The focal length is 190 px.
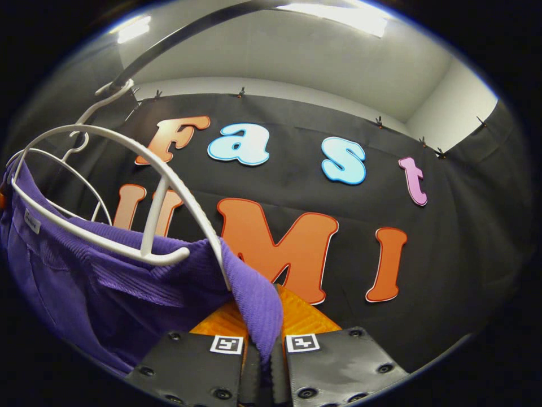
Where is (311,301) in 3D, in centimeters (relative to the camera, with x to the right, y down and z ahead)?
(12.0, 31.1, 43.3)

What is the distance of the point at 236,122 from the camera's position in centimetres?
74.0

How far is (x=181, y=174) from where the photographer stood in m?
0.591

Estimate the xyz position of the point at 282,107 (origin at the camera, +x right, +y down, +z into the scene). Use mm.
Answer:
(64, -575, 829)

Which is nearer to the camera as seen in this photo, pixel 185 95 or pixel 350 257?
pixel 350 257

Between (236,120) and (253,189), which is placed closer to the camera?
(253,189)

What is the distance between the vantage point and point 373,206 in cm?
58.6

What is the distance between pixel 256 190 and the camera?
0.579 m

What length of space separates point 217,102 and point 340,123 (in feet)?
2.219

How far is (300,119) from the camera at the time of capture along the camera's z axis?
0.783 m

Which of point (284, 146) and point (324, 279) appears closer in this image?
point (324, 279)

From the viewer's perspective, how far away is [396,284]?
18.13 inches

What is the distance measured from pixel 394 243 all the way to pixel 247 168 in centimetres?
61.5

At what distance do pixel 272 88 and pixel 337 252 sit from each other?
1.613 metres

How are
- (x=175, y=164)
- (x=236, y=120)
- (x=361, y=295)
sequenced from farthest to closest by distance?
(x=236, y=120) > (x=175, y=164) > (x=361, y=295)

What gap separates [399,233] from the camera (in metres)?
0.547

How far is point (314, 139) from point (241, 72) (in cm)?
150.2

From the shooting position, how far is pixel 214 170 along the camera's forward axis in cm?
60.6

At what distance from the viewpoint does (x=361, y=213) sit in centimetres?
56.9

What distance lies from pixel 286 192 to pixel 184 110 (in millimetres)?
774

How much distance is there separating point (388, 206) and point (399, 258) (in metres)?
0.229

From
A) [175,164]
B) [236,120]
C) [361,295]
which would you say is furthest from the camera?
[236,120]

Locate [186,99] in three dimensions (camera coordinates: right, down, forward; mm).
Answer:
(-509, -730, 851)
